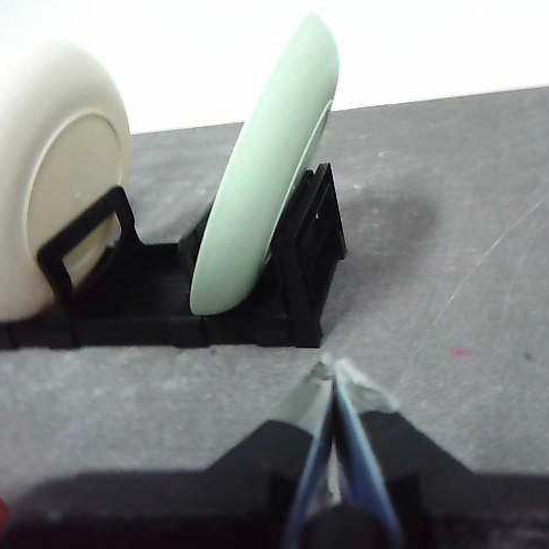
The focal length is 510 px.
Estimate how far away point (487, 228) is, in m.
0.414
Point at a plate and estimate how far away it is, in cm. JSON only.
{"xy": [278, 140], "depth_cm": 24.5}
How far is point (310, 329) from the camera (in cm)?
32.5
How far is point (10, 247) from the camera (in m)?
0.310
